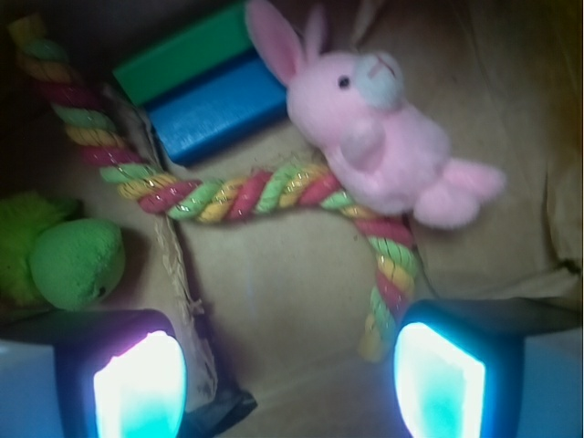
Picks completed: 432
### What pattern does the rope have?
Twisted, spiralling stripes

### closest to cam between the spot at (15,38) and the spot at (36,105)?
the spot at (15,38)

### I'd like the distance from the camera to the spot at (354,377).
around 13.8 cm

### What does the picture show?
A pink toy rabbit, a twisted multicolored rope, green and blue blocks and a green plush toy lie on a brown surface, with two glowing gripper fingers at the bottom.

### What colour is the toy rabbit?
The toy rabbit is pink.

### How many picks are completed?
432 picks

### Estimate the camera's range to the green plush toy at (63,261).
around 10.7 cm

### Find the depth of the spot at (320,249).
around 14.0 cm

